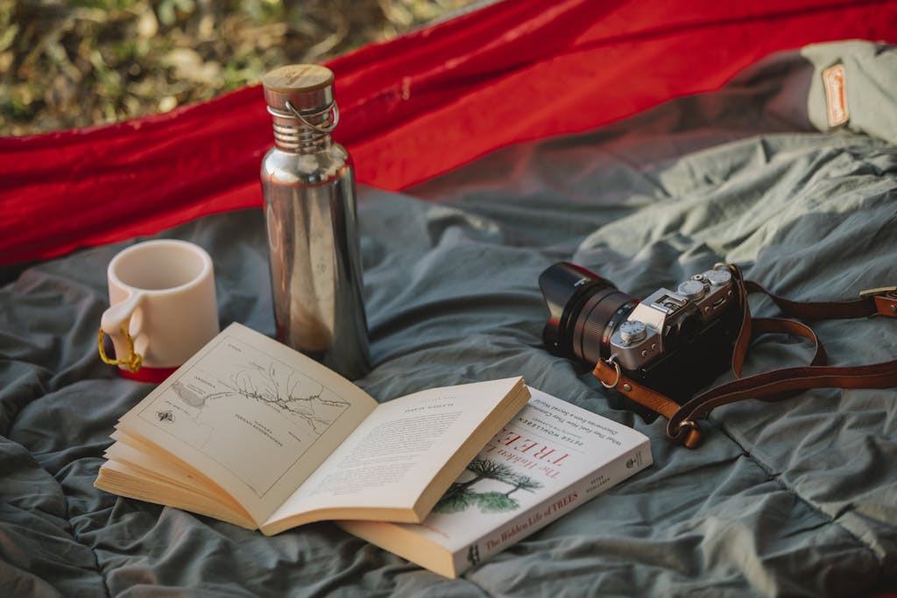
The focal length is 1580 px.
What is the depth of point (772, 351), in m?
1.072
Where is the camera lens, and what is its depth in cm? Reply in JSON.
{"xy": [582, 311], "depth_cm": 107.1}
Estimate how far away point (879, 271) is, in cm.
106.8
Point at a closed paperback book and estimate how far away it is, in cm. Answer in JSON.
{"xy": [517, 485], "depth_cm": 95.9}
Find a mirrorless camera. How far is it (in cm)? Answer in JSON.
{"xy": [643, 328], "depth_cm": 101.0}
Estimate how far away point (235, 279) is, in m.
1.238
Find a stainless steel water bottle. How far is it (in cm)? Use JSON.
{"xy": [312, 223], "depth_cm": 105.8}
